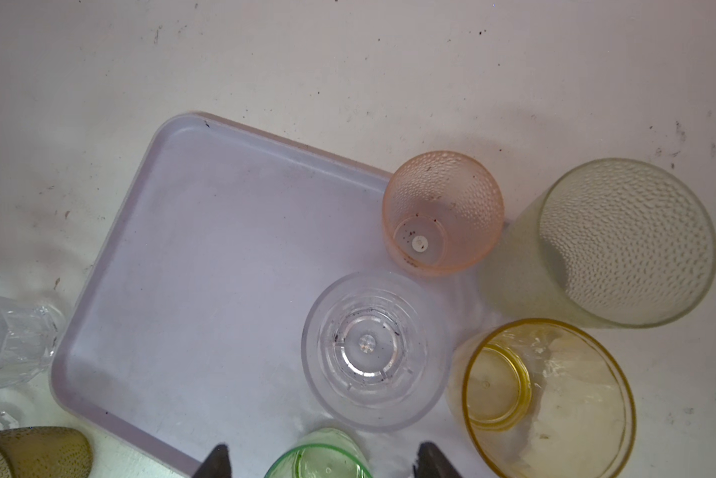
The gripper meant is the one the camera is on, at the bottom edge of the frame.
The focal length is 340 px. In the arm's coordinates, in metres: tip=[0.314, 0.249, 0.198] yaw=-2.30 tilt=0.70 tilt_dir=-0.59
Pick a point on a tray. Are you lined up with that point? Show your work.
Tray: at (249, 216)
Spot straight below the gripper: (341, 390)
Error right in the image ≈ -0.081 m
Error up in the image ≈ 0.142 m
Image right, in the arm's axes = (cos(yaw), sin(yaw)) = (cos(-2.30), sin(-2.30)) = (-0.666, -0.746)
Image up, in the arm's axes = (-sin(yaw), cos(yaw)) = (0.746, -0.666)
Move = error right * image right + error up * image up = -0.081 * (-0.666, -0.746) + 0.142 * (0.746, -0.666) = (0.160, -0.034) m
New position = tip + move = (0.314, 0.249) + (0.160, -0.034) = (0.474, 0.215) m
Distance to move = sqrt(0.160^2 + (-0.034)^2) = 0.164 m
Lined up (within 0.02 m)? 0.164 >= 0.02, so no
